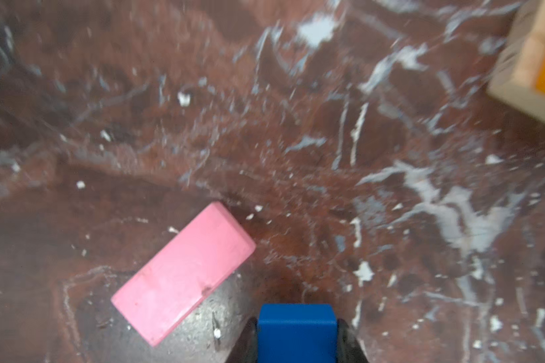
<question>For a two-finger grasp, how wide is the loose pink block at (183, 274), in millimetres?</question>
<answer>29 millimetres.</answer>
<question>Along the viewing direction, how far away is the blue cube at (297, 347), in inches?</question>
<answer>3.3 inches.</answer>
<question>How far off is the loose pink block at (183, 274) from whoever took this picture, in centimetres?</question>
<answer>10.2 centimetres.</answer>
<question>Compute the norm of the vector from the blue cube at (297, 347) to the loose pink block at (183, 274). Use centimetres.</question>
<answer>5.8 centimetres.</answer>
